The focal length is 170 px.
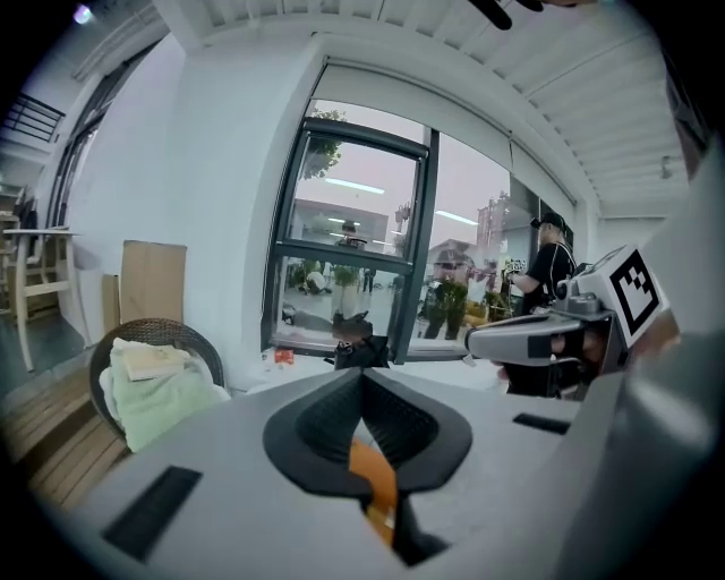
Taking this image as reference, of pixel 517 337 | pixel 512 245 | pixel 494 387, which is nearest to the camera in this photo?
pixel 517 337

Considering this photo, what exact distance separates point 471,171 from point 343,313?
152.4cm

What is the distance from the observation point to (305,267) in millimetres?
1098

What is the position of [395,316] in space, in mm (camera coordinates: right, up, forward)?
(249, -219, 1208)

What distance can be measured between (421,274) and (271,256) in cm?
94.7

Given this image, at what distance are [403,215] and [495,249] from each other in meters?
0.926

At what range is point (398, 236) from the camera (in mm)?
1088

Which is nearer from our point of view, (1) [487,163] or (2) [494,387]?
(2) [494,387]

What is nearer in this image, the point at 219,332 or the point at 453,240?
the point at 219,332

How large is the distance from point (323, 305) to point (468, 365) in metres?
1.288

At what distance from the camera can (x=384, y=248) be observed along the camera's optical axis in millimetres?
1085

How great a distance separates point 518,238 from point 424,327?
1.328 metres

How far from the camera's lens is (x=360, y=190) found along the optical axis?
1.014m

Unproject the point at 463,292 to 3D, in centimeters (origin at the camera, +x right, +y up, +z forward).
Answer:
(82.8, -5.2, 126.0)

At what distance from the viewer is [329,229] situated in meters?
1.021

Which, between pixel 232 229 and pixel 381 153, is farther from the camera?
pixel 381 153

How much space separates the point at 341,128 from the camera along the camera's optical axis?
0.878 metres

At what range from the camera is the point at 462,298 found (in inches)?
49.89

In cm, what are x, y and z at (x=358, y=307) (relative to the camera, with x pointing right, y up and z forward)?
(-2.0, -14.9, 119.3)

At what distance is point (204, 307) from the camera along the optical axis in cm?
65.2

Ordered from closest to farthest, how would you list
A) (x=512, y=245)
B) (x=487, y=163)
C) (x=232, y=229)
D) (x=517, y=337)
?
(x=517, y=337)
(x=232, y=229)
(x=487, y=163)
(x=512, y=245)

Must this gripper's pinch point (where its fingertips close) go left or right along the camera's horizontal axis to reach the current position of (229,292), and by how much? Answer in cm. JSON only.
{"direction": "left", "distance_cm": 60.6}

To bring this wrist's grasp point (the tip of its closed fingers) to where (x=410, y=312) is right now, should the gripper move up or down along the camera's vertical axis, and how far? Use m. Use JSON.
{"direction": "down", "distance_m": 0.118}

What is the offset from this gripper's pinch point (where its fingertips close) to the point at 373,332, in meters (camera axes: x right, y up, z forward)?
(0.080, -0.287, 1.120)

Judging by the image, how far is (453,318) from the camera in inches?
50.57

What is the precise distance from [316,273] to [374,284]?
39.9 cm

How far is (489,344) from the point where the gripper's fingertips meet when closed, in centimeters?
10.5
